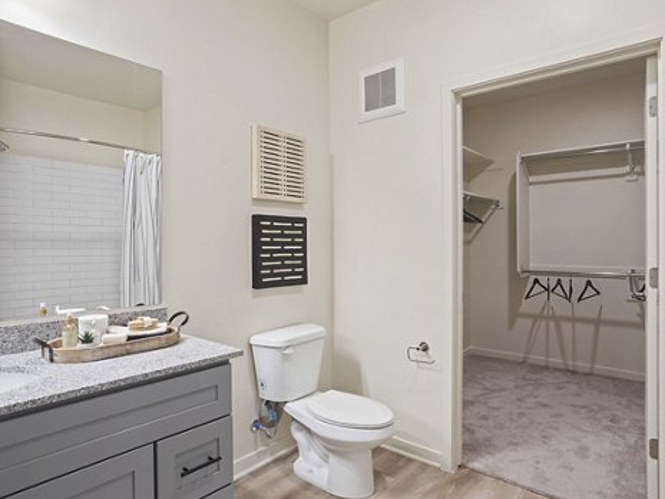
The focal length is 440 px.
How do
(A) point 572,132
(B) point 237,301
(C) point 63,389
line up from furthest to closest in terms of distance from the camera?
(A) point 572,132, (B) point 237,301, (C) point 63,389

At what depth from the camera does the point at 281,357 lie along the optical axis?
7.34 ft

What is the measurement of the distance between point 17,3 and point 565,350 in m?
4.75

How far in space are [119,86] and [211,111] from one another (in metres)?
0.45

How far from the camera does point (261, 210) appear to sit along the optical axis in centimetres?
240

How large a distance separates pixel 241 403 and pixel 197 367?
99cm

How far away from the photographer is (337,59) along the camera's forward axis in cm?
284

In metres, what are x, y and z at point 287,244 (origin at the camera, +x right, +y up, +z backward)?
(-0.27, 0.03, -2.53)

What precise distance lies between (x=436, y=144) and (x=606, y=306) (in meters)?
2.80

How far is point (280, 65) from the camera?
8.29ft

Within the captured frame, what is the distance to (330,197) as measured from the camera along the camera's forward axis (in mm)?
2850

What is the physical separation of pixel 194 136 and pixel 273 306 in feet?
3.27

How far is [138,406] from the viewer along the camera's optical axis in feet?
4.03

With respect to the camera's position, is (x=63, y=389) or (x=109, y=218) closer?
(x=63, y=389)

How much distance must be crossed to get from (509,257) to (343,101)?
2695 millimetres

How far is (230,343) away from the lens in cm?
222

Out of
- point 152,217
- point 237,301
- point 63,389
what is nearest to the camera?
point 63,389

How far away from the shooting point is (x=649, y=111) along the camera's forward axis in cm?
193

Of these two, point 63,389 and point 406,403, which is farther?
point 406,403

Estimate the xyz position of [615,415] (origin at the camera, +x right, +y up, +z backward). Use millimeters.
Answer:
(2010, -1181, -3173)

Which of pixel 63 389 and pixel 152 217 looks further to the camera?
pixel 152 217

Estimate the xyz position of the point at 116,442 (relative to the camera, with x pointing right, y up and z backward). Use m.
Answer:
(-0.60, -0.53, -1.18)

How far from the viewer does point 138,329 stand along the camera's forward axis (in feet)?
5.25
